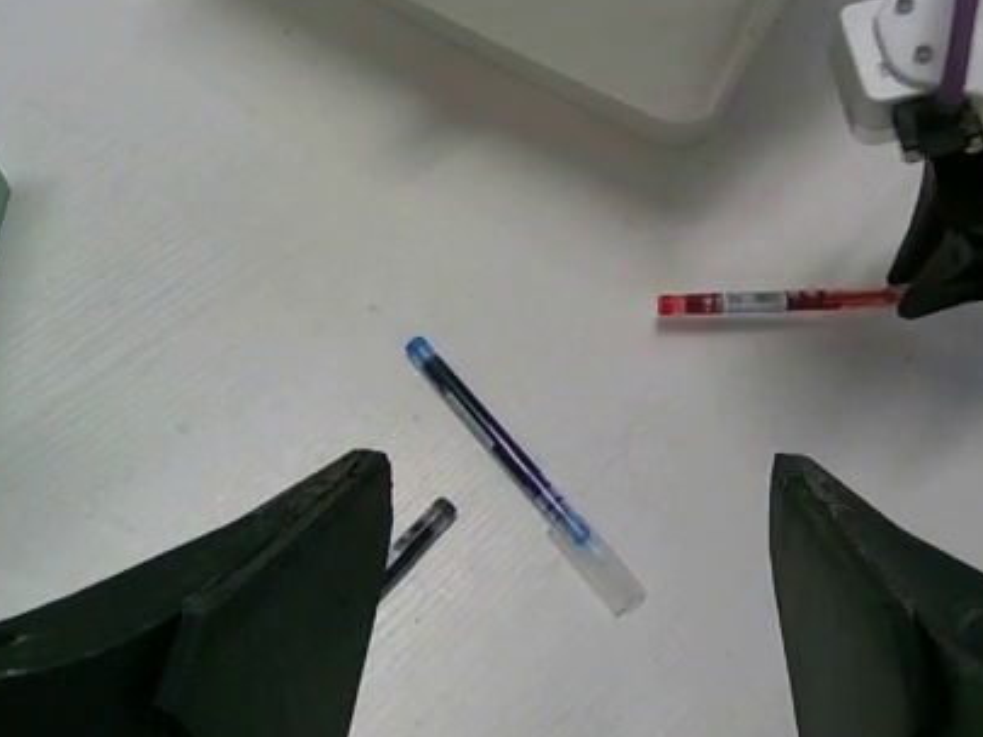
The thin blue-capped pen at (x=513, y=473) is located 24.6 cm from the end effector's fingertips.
